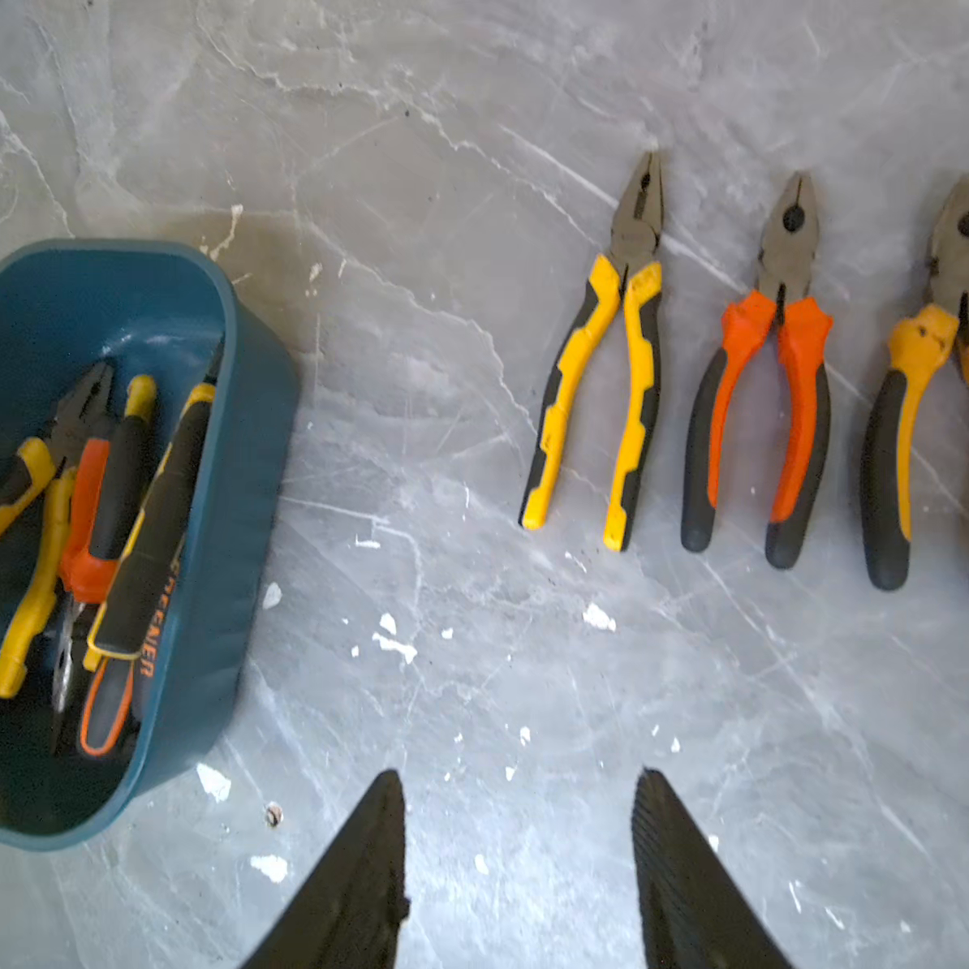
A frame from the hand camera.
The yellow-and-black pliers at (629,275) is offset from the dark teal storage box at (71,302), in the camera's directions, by 28.9 centimeters right, 0.0 centimeters up and 3.4 centimeters back.
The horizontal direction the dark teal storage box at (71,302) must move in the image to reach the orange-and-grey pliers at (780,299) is right.
